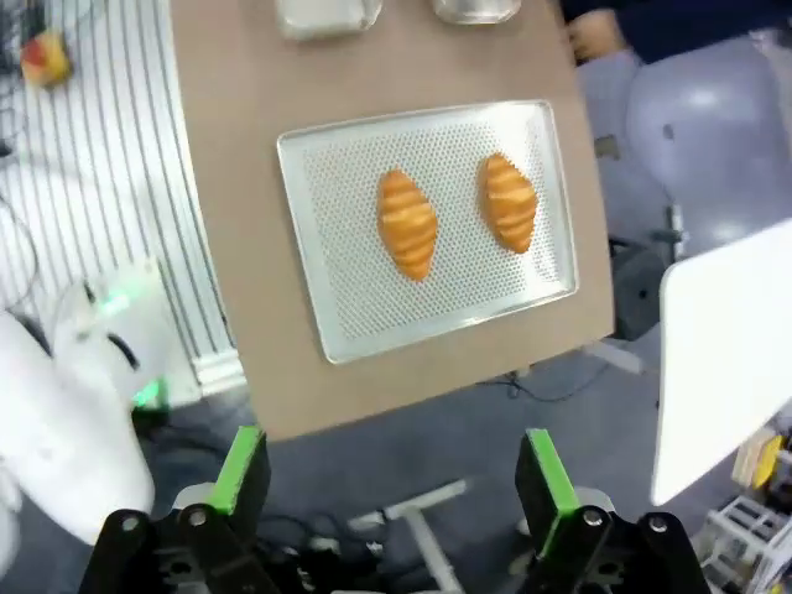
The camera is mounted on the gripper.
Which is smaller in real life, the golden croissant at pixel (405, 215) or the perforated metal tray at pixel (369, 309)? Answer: The golden croissant.
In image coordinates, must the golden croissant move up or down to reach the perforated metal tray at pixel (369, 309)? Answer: Down.
